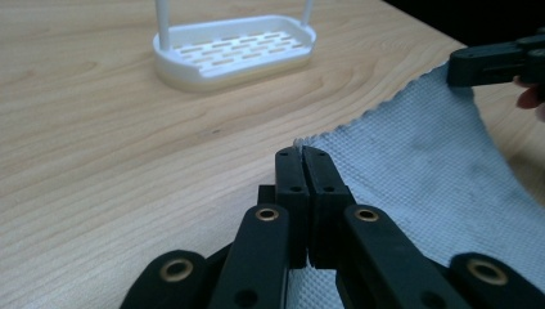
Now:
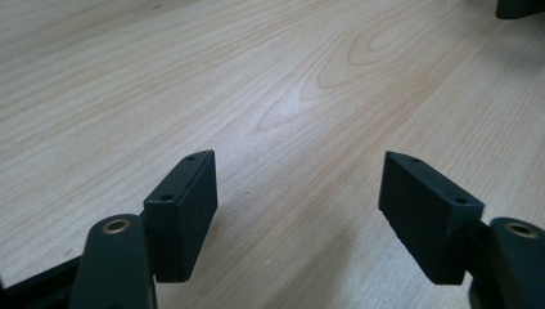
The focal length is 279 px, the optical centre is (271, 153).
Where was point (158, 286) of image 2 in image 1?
out of view
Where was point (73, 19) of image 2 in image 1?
[149, 138]
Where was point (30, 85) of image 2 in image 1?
[109, 199]
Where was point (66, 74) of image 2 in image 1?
[138, 190]
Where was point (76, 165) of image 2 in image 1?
hidden
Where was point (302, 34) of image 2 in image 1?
hidden
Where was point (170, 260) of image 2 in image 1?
on the gripper
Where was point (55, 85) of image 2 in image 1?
[129, 201]
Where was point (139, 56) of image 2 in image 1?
[199, 178]
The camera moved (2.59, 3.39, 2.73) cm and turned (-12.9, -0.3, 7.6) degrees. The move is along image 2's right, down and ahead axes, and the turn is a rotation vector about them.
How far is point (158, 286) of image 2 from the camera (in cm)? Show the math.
In image 1: out of view, so can't triangulate
Depth ~ 9.3 cm
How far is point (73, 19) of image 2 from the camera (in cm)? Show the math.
In image 1: (149, 138)
Lens distortion: small
Corrected for the turn = (149, 138) rotated by (12.9, 0.3, -7.6) degrees = (142, 90)
Disparity in y = 90 - 19 = 71 px
Pixels from centre = 90 - 153 = -63 px
Depth = (focal length * move down - pixels from centre * move ahead) / disparity = (279 * 3.39 - (-63) * 2.73) / 71 = (945.81 - (-171.99)) / 71 = 1117.8 / 71 = 15.7 cm
